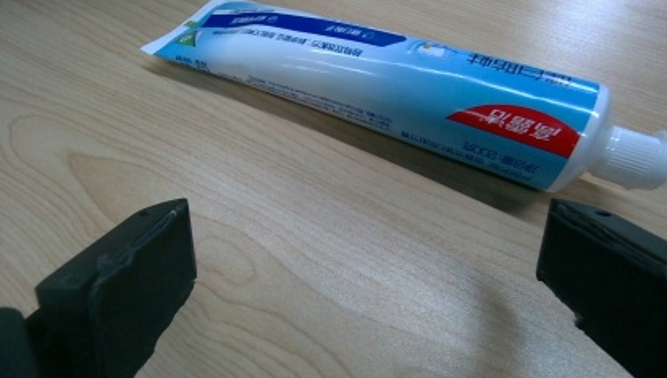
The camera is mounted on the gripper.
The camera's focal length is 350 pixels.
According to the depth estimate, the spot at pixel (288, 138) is 149 mm from the camera.
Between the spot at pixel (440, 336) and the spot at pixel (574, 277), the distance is 43 mm.
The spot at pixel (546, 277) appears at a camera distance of 86 mm.
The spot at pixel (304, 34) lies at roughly 140 mm from the camera.
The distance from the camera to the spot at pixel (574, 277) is 77 mm.
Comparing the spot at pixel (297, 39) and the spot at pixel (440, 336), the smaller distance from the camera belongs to the spot at pixel (440, 336).
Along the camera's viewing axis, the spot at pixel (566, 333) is 104 mm out.
